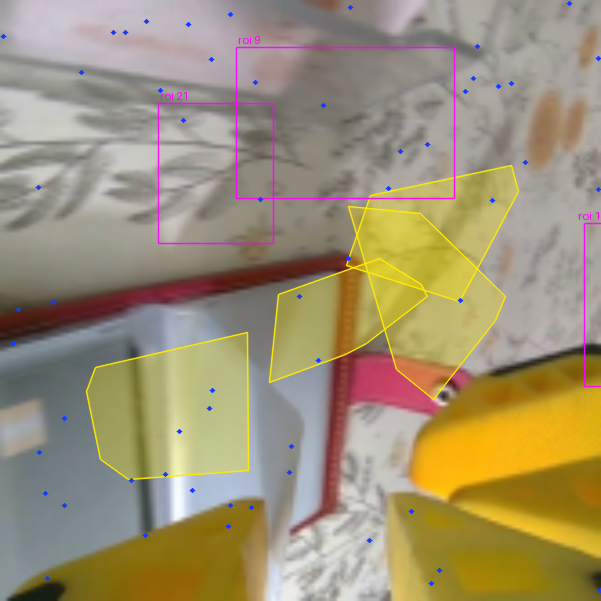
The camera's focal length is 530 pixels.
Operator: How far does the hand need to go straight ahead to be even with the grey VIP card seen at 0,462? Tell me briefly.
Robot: Approx. 1.5 cm.
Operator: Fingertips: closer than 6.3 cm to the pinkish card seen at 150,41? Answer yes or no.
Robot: No
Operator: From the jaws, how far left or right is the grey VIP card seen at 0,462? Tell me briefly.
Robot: Something like 6.6 cm to the left.
